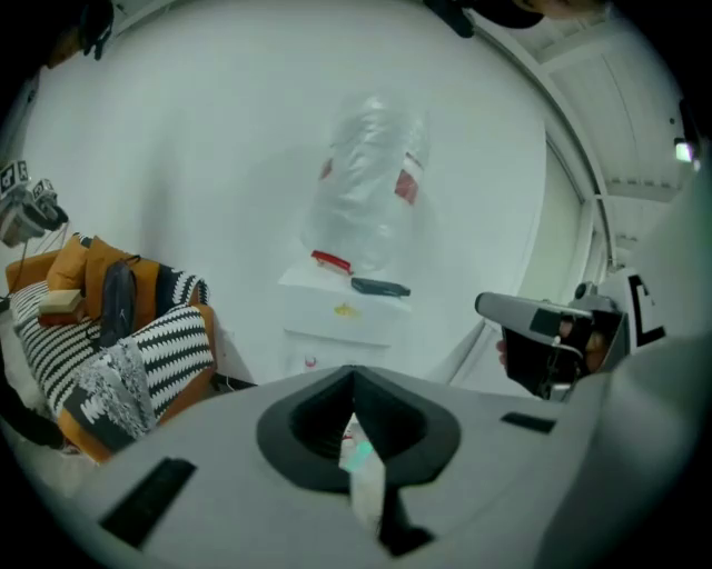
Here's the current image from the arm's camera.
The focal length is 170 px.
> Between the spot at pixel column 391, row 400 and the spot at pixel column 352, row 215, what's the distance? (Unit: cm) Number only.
33.7
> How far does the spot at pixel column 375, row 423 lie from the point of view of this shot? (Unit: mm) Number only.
80
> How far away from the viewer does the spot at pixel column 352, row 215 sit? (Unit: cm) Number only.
33.7
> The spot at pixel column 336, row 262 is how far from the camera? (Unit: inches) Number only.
14.1
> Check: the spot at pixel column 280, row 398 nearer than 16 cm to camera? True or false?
True
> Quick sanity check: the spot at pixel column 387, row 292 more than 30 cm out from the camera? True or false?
True
